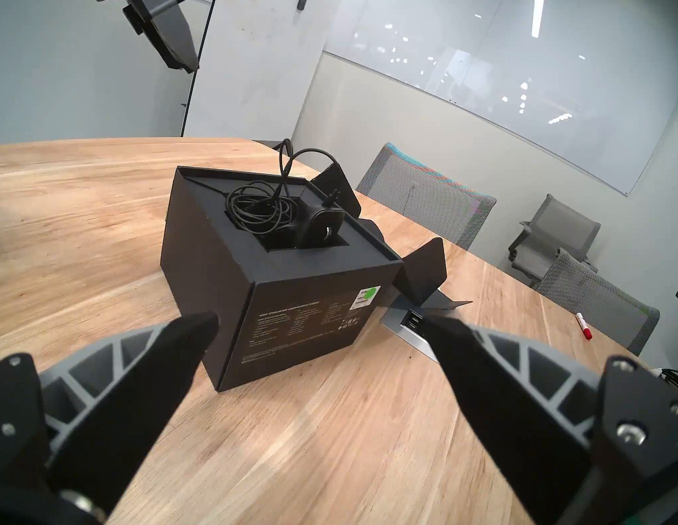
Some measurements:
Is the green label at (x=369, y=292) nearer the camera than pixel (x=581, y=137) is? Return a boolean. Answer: True
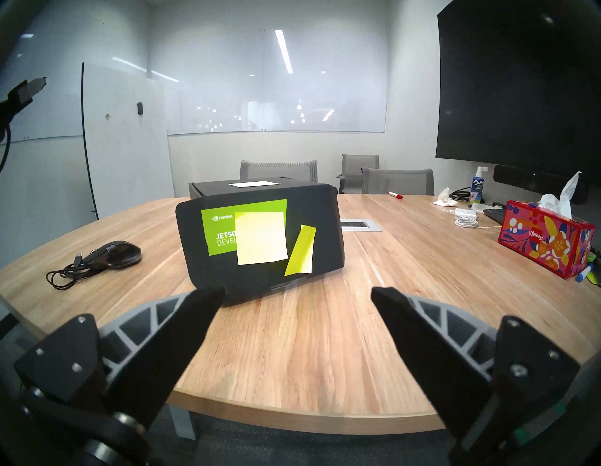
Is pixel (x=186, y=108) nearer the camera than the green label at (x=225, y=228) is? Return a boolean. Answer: False
